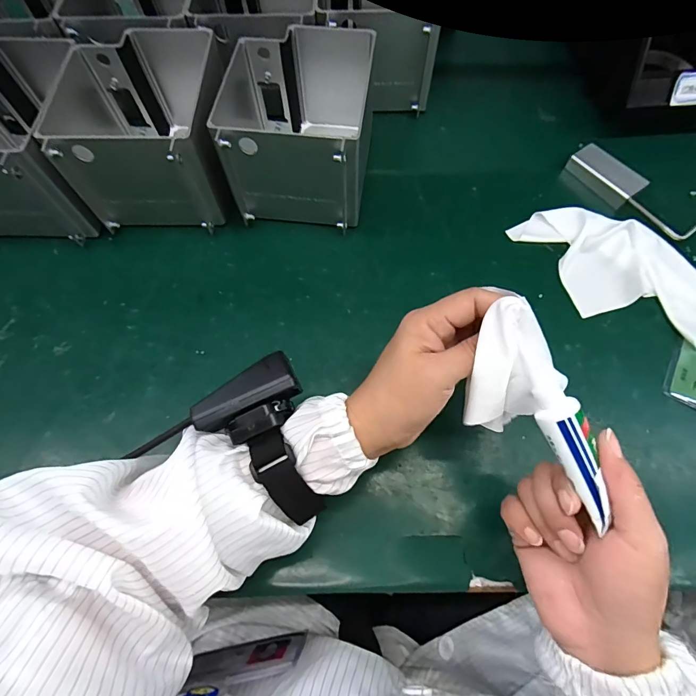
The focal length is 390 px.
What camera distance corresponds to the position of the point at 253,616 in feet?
1.369

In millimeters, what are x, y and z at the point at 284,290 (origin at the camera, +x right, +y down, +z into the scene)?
(-63, -57, 391)

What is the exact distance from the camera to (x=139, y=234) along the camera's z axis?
1.382 feet

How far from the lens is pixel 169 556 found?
0.211 metres

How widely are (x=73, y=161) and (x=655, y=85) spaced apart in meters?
0.576

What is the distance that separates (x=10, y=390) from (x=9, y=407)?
1.8 cm

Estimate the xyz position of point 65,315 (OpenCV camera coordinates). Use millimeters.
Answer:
(-274, -32, 380)

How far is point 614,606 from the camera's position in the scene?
0.672 feet

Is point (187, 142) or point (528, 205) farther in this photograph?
point (528, 205)

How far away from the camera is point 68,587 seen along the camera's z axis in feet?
0.697

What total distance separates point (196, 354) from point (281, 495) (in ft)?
0.569

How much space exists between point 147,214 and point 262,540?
339 millimetres

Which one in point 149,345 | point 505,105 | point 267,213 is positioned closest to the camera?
point 149,345

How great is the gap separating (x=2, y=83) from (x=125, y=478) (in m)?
0.426

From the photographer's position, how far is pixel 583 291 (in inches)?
14.94

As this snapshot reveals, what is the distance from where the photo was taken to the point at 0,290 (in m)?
0.389

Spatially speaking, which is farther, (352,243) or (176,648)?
(352,243)

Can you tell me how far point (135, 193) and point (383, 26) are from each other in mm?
301

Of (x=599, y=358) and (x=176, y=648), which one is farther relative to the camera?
(x=599, y=358)

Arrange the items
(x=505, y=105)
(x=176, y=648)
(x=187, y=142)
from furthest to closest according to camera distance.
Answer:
(x=505, y=105)
(x=187, y=142)
(x=176, y=648)

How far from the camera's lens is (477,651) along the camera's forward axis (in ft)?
1.321

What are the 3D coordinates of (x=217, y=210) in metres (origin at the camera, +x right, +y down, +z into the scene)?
(-0.133, -0.141, 0.401)

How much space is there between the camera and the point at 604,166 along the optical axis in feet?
1.377
